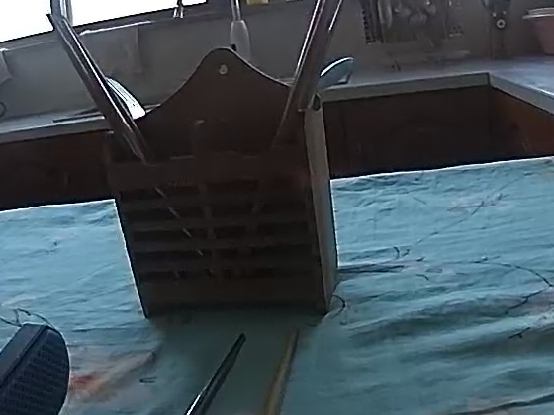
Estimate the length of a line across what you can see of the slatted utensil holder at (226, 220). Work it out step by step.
True size ≈ 18.4 cm
Edge pixels: (205, 57), (232, 305)
Apparent size = √((232 − 205)² + (305 − 57)²) = 249 px
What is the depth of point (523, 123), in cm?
110.7
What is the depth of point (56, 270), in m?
0.538
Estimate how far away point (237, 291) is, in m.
0.414
